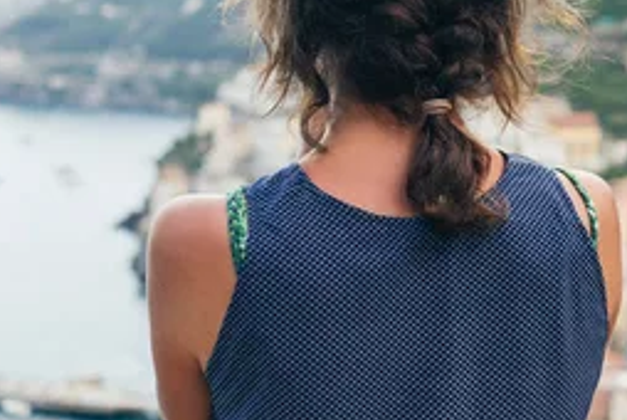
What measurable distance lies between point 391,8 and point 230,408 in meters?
0.21

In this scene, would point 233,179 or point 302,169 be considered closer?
point 302,169

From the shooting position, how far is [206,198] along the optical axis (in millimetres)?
552

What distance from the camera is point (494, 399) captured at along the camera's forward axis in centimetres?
57

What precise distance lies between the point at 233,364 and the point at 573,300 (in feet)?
0.58

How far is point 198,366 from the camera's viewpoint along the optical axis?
0.58 meters

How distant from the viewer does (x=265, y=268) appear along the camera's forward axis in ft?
1.75

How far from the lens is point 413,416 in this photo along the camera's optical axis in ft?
1.81

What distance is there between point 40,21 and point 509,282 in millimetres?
34590

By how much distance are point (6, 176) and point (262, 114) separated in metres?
26.1

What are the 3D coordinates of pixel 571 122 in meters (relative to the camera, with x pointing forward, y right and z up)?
(19.19, 4.29, 1.46)

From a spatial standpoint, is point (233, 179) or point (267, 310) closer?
point (267, 310)

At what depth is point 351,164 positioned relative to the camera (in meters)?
0.57

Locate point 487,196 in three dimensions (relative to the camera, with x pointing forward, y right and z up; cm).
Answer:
(56, 8, 1)

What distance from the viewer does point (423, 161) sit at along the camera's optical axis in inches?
21.7

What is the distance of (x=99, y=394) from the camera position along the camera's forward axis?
13663mm

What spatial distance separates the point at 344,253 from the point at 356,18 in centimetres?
11

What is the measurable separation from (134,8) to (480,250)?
3436 cm

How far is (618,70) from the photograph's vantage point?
78.5 feet

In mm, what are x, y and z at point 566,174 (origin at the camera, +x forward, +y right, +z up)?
(617, 135, 19)
